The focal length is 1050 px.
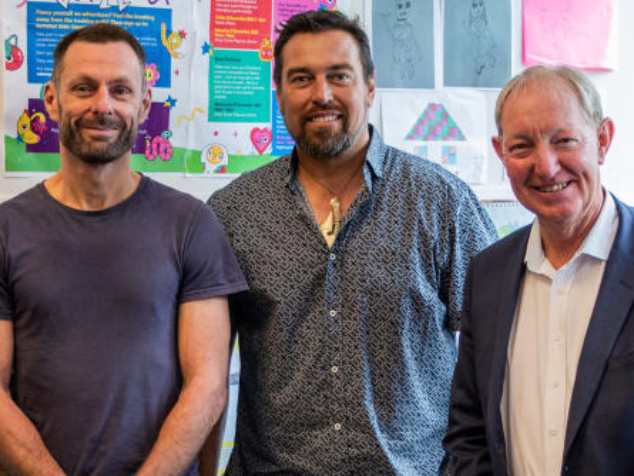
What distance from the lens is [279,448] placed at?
2.22m

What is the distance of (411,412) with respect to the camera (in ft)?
7.24

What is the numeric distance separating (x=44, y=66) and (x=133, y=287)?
679 millimetres

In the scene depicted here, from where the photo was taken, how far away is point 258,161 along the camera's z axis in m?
2.68

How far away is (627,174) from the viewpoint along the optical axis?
9.70 ft

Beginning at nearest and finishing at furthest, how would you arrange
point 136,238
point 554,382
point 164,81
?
point 554,382
point 136,238
point 164,81

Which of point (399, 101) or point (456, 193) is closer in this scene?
point (456, 193)

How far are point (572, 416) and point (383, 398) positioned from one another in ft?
1.73

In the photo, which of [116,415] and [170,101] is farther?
[170,101]

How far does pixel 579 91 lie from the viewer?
1.86 meters

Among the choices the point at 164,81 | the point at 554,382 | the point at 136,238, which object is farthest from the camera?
the point at 164,81

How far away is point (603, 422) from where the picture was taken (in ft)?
5.69

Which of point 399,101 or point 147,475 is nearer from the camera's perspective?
point 147,475

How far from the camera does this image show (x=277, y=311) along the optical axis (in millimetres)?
2226

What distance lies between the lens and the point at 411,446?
7.24ft

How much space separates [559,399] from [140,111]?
3.50 feet

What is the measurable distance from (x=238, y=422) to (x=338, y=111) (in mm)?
720

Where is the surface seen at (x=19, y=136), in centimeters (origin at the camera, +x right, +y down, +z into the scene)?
(-70, -24, 250)

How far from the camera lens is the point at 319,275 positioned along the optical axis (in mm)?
2211

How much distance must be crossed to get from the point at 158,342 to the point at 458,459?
0.65 metres

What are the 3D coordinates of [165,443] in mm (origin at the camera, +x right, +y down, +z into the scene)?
(-303, 415, 2108)

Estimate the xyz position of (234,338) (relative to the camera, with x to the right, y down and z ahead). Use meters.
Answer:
(-0.20, 0.24, 2.51)

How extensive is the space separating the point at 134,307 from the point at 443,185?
2.37 ft
